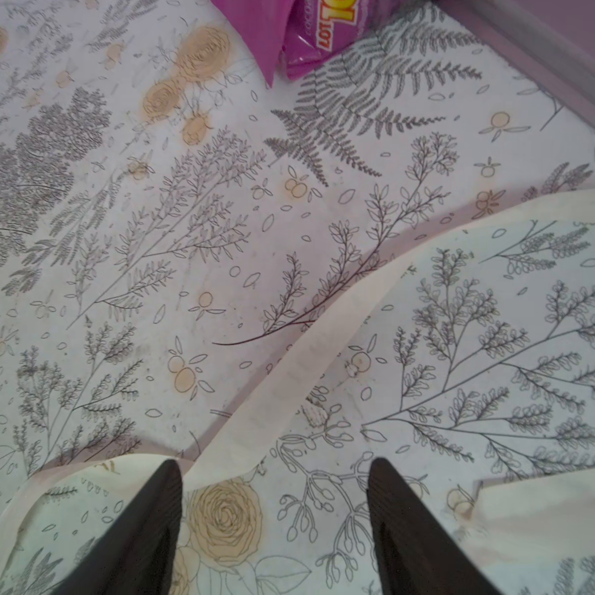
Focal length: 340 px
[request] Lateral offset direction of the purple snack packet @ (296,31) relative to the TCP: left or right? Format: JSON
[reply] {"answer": "right"}
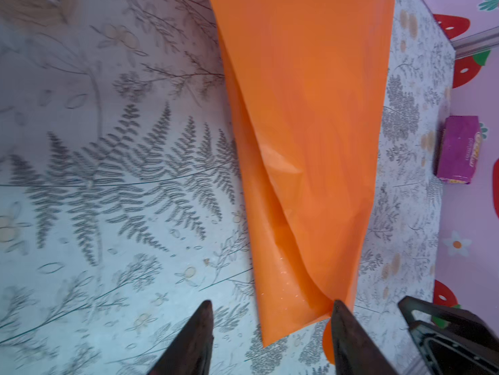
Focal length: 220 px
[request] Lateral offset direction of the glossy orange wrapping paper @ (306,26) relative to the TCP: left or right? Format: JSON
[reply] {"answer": "right"}
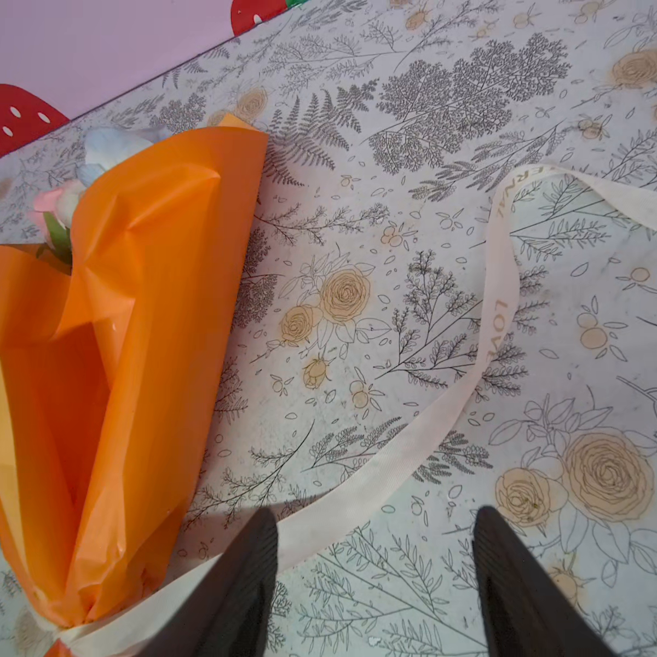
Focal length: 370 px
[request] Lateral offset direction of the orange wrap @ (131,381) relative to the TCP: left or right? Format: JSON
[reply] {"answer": "left"}
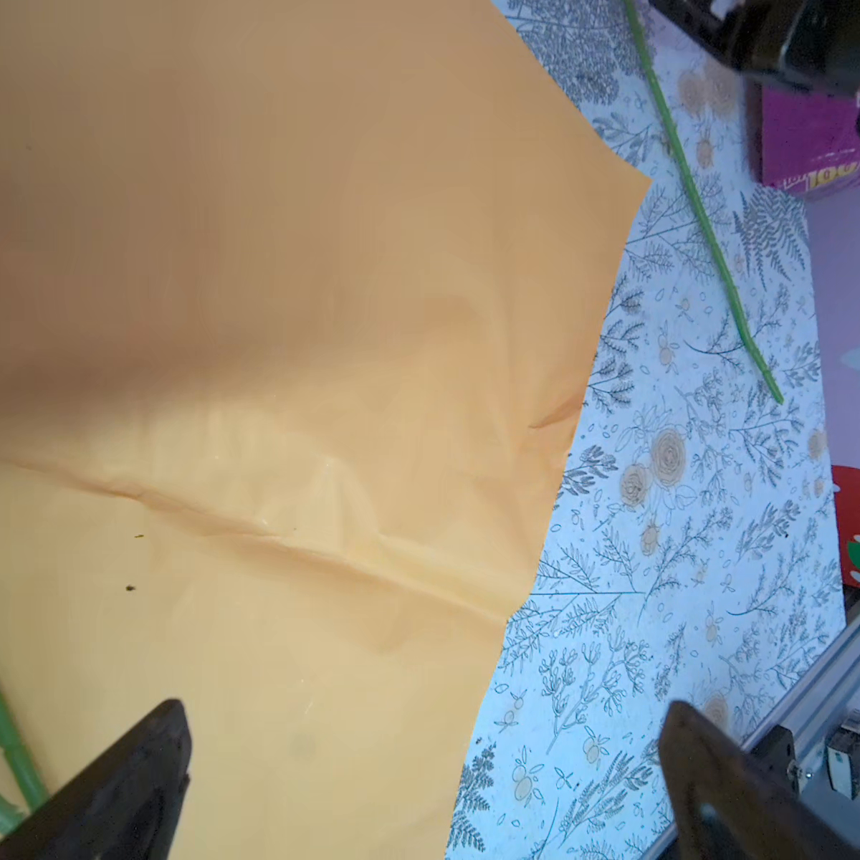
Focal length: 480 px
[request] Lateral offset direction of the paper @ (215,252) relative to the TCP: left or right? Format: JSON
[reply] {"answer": "left"}
